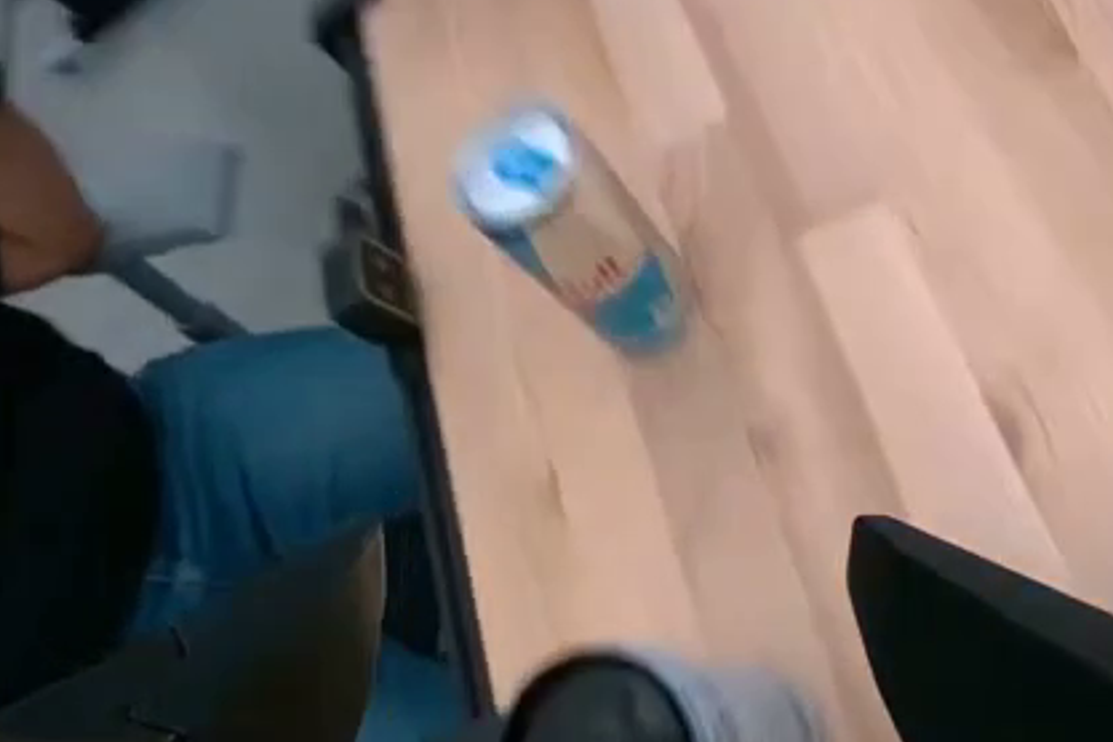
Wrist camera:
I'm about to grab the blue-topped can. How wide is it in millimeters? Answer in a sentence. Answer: Side to side, the width of the blue-topped can is about 50 mm.
